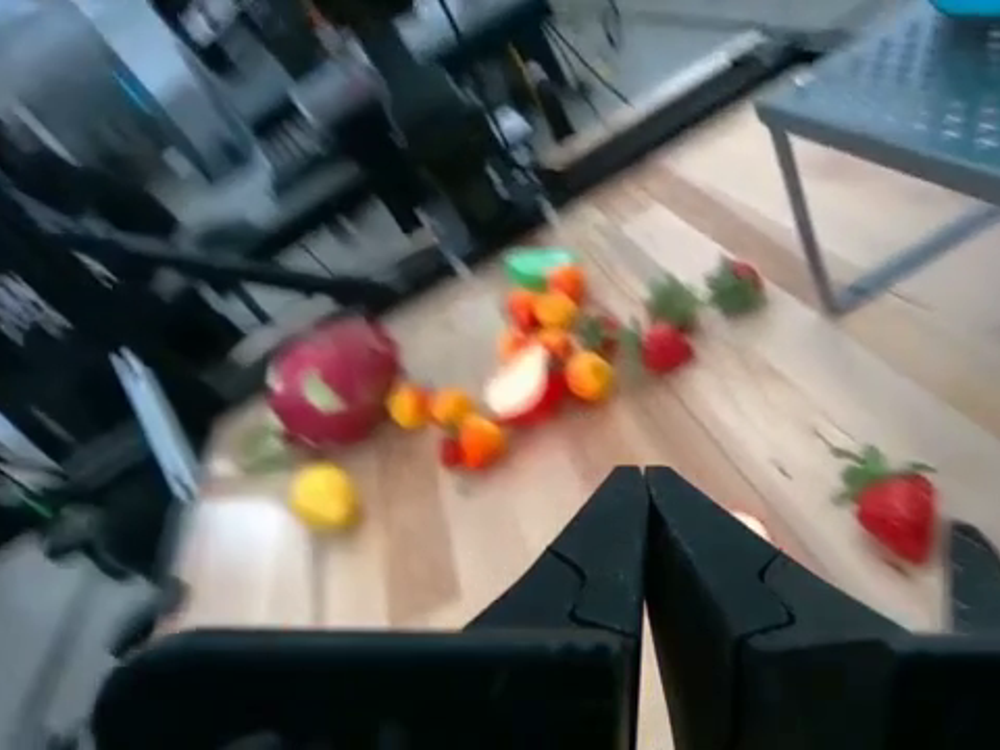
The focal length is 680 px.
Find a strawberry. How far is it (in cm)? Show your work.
Location: (892, 490)
Edges: (883, 457), (896, 556)
Size in the image = √((896 − 883)² + (556 − 457)²) = 100 px
True size ≈ 4.0 cm
Depth = focal length × true size / size in the image = 680 × 4.0 / 100 = 27.2 cm
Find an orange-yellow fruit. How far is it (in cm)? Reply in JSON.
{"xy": [590, 376], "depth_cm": 43.3}
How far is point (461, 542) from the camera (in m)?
0.41
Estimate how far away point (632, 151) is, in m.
0.71
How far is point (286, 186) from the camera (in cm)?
109.9
